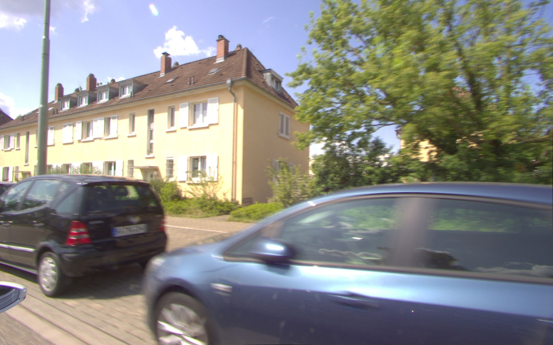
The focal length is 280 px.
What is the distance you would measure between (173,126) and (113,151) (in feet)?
17.9

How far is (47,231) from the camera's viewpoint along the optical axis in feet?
11.9

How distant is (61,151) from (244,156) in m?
17.1

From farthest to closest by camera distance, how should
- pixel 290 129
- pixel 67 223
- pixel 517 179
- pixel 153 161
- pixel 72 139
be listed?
pixel 72 139 → pixel 290 129 → pixel 153 161 → pixel 517 179 → pixel 67 223

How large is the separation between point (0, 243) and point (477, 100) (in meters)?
12.4

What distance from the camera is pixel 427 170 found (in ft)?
31.5

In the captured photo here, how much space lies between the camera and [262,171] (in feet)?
51.2

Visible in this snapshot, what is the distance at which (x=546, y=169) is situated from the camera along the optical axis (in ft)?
29.6

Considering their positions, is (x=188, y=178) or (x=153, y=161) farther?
(x=153, y=161)

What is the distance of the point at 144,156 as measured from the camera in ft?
56.8

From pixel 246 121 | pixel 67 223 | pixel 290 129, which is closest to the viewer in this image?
pixel 67 223

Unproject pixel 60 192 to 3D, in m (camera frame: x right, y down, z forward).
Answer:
(-2.95, 0.19, 3.85)

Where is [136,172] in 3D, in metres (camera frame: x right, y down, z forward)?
(-8.76, -0.31, 17.63)

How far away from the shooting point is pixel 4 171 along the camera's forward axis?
26747 millimetres

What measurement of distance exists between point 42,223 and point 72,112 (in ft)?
74.7

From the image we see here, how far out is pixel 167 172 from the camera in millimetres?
16430

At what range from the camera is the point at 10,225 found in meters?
4.29

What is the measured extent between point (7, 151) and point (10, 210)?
3097cm

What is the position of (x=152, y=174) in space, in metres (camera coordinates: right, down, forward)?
(-6.66, -0.15, 15.19)

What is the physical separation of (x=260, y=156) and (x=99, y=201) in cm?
1139

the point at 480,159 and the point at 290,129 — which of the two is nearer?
the point at 480,159

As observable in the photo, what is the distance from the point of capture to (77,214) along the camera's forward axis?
144 inches

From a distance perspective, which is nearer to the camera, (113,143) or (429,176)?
(429,176)
